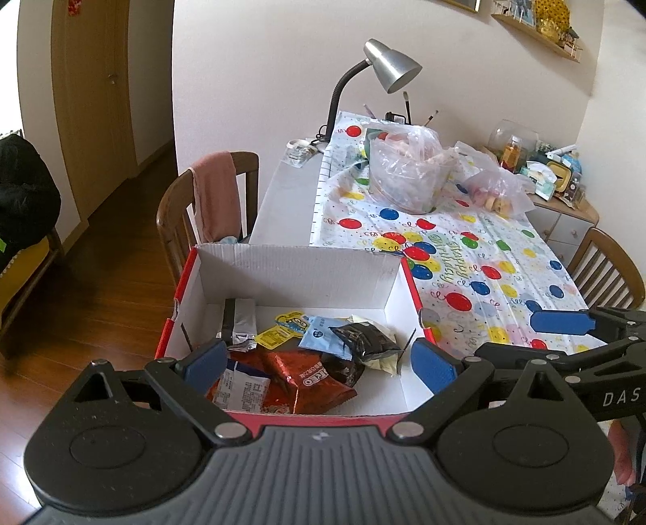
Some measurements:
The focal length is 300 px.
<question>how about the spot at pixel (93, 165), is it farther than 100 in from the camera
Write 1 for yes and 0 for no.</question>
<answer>0</answer>
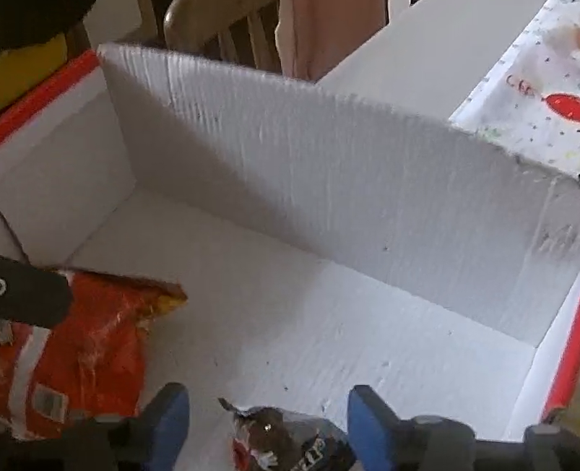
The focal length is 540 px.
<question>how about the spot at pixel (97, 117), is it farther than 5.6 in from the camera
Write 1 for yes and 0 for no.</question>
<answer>1</answer>
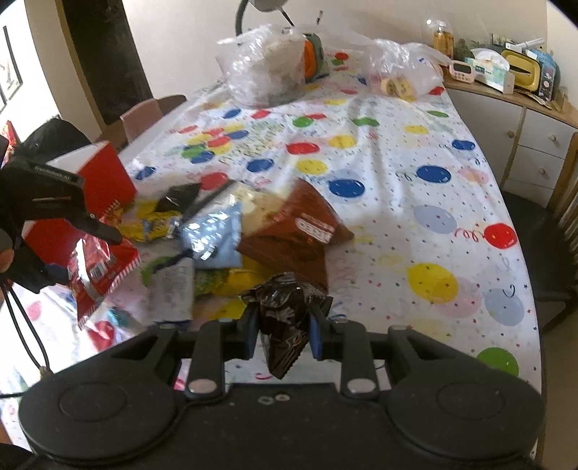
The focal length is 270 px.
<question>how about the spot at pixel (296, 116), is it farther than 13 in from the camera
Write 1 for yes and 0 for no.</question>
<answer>1</answer>
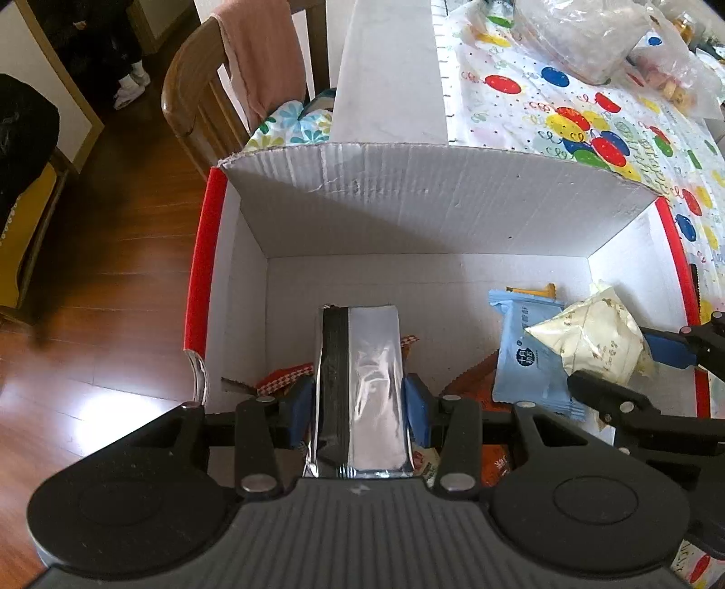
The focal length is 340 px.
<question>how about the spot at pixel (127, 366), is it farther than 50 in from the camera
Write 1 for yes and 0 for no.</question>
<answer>0</answer>
